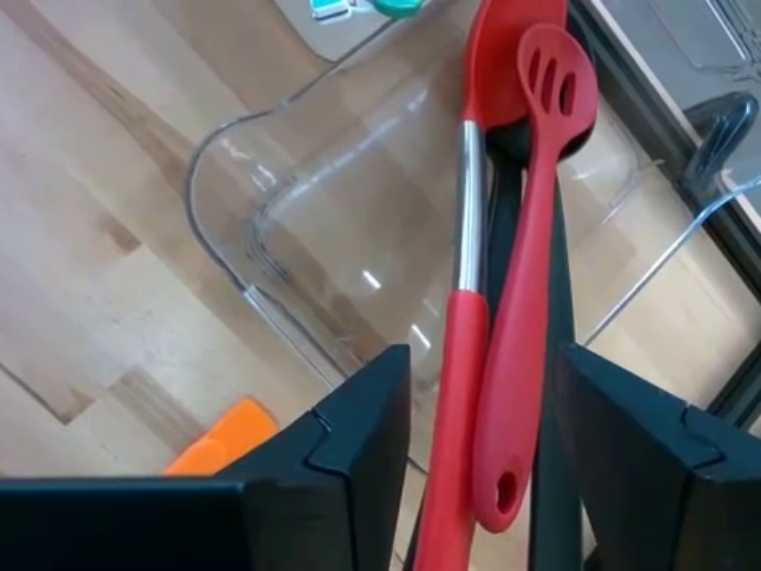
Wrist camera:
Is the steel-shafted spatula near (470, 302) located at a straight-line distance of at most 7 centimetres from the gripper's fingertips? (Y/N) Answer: N
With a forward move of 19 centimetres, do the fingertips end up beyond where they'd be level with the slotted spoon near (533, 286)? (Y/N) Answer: Y
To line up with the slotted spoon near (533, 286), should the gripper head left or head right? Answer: right
